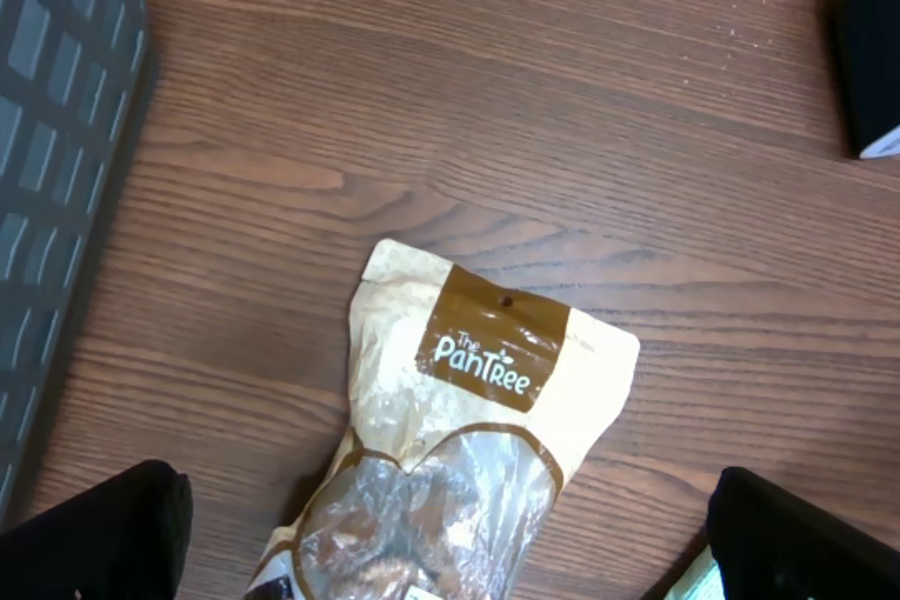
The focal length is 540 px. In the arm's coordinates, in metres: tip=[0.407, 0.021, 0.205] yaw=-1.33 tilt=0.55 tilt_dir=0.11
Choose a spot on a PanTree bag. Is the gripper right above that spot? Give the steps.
PanTree bag: at (492, 372)
Going straight down, the gripper lands at: (409, 400)
Gap right in the picture: about 0.042 m
Gap up in the picture: about 0.014 m
Picture right, in the arm's axes = (cos(yaw), sin(yaw)) = (cos(-1.33), sin(-1.33)) = (0.238, -0.971)
Picture up, in the arm's axes = (-sin(yaw), cos(yaw)) = (0.971, 0.238)
Move = gap right * picture right + gap up * picture up = 0.042 * (0.238, -0.971) + 0.014 * (0.971, 0.238) = (0.024, -0.037) m
New position = tip + move = (0.407, 0.021) + (0.024, -0.037) = (0.431, -0.016) m
Length of the move = sqrt(0.024^2 + (-0.037)^2) = 0.044 m
Lined up (within 0.02 m)? 0.044 >= 0.02, so no
